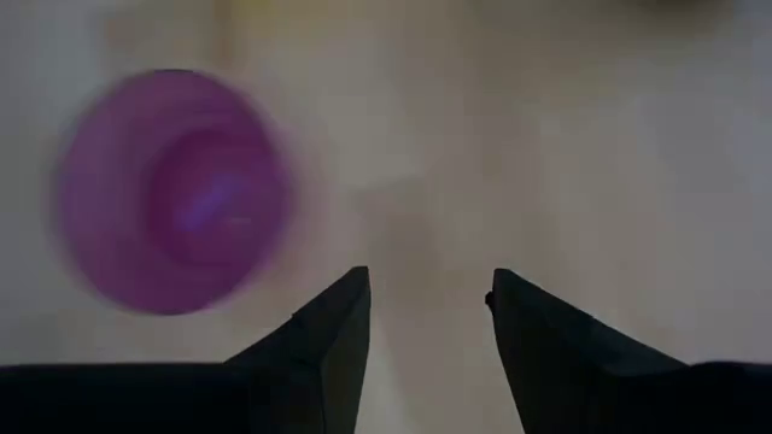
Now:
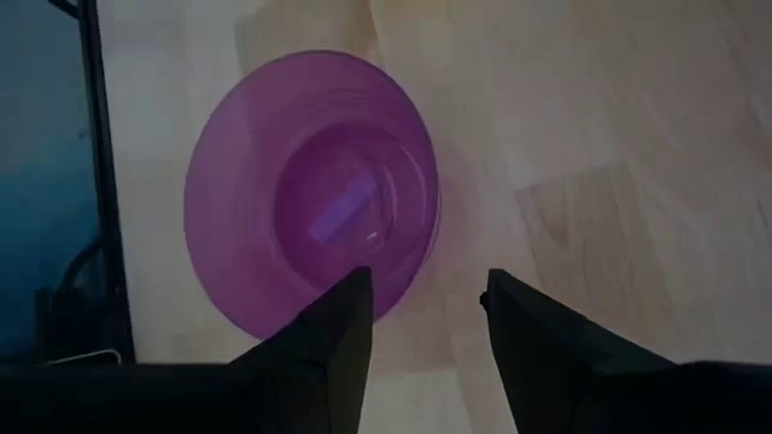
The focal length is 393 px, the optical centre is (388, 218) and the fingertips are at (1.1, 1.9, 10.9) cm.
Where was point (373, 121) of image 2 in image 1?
[234, 130]
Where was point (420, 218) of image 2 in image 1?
[279, 213]
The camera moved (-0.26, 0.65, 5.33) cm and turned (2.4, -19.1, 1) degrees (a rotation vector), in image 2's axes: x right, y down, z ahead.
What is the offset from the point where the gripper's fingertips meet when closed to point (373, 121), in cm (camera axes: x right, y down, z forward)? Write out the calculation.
In image 1: (234, 130)
Lens distortion: small
With the camera's turn undone = (234, 130) rotated by (-2.4, 19.1, -1) degrees = (372, 154)
Parallax in y = 154 - 121 = 33 px
Pixels from centre = 154 - 218 = -64 px
Depth = (focal length * move down - pixels from centre * move ahead) / parallax = (393 * 0.65 - (-64) * 5.33) / 33 = (255.45 - (-341.12)) / 33 = 596.57 / 33 = 18.1 cm
Right of the camera = (x - centre x) * depth / focal length = (373 - 388) * 18.1 / 393 = -0.7 cm
Down from the camera = (y - centre y) * depth / focal length = (121 - 218) * 18.1 / 393 = -4.5 cm
Offset = (right, down, depth) - fingertips = (-0.7, -4.5, 18.1) - (1.1, 1.9, 10.9) = (-1.8, -6.4, 7.2) cm
Between the fingers? no
